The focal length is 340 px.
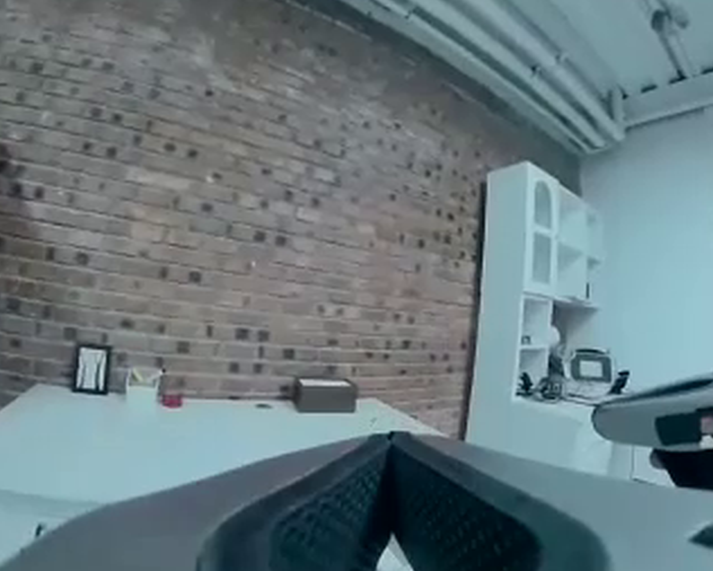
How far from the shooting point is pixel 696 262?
156.7 centimetres

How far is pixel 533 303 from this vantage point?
5.162 feet

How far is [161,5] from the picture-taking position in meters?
0.947

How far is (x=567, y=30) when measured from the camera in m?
1.515

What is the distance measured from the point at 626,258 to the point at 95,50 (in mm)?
3060

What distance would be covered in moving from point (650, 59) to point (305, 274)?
8.386 ft

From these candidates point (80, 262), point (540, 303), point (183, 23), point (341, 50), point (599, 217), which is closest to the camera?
point (80, 262)

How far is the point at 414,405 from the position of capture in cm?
151.0

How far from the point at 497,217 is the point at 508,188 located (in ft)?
0.521

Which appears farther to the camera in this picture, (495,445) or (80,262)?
(495,445)

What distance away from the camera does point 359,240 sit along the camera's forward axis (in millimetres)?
1373

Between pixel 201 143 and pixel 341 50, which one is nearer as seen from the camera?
pixel 201 143

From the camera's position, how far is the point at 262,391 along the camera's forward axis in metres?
1.179

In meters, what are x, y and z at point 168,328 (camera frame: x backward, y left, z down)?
(-1.028, 0.607, 0.141)

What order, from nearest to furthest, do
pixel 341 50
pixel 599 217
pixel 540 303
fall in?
pixel 341 50 → pixel 540 303 → pixel 599 217

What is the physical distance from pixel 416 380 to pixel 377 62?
1.504 m

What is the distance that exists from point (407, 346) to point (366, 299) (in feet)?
0.991

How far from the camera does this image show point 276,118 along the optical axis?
1191 millimetres

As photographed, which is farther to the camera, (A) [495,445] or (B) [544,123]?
(B) [544,123]

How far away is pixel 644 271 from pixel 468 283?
138.0 centimetres

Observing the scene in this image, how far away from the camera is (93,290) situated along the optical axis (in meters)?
0.914

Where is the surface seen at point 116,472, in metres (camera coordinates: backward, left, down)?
(-0.537, 0.459, 0.357)

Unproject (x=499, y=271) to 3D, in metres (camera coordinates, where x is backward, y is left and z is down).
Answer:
(-1.556, -0.692, -0.063)
